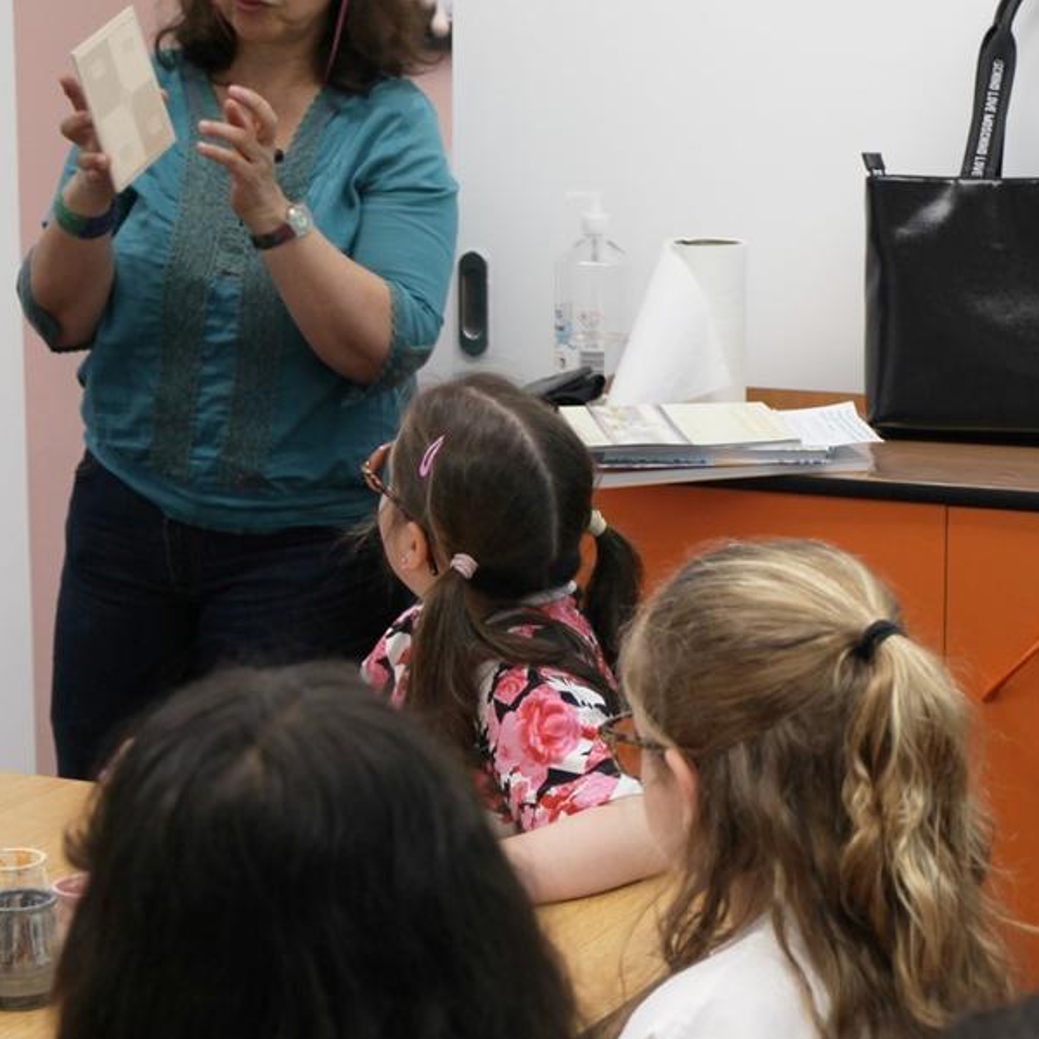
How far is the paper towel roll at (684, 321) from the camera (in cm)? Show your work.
Opposite edges: (676, 240), (676, 403)
Real size: about 21.0 cm
Apparent size = 403 - 240 = 163 px
Focal length: about 2450 px
Depth = focal length * real size / apparent size = 2450 * 21.0 / 163 = 315.6 cm
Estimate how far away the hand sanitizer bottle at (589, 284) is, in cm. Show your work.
Opposite edges: (590, 194), (589, 370)
Real size: about 24.5 cm
Apparent size = sqrt((590 - 589)^2 + (370 - 194)^2) = 176 px
Depth = focal length * real size / apparent size = 2450 * 24.5 / 176 = 341.1 cm
